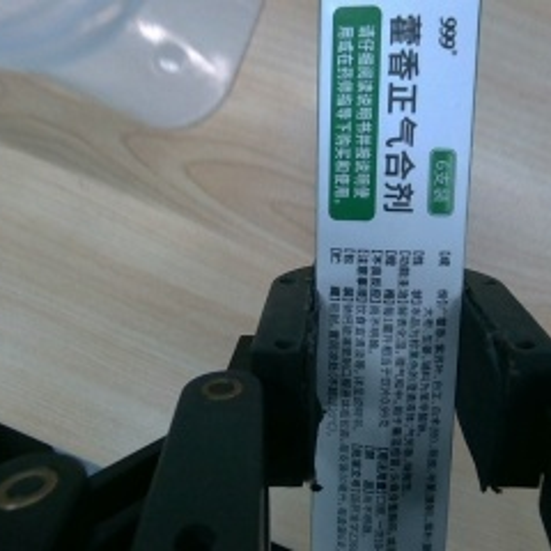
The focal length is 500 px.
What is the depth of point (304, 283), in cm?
9.6
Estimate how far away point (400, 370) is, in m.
0.095
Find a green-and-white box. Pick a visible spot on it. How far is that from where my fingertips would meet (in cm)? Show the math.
Where the fingertips would meet: at (380, 304), depth: about 11.2 cm
Green-and-white box: at (398, 51), depth: about 8.8 cm
Forward = object depth - fingertip depth = 8.8 - 11.2 = -2.4 cm
Right of the fingertips: about 0.1 cm
Down from the fingertips: about -4.6 cm
Total distance = sqrt(forward^2 + right^2 + down^2) = sqrt((-2.4)^2 + 0.1^2 + (-4.6)^2) = 5.2 cm
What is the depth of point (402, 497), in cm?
9.8
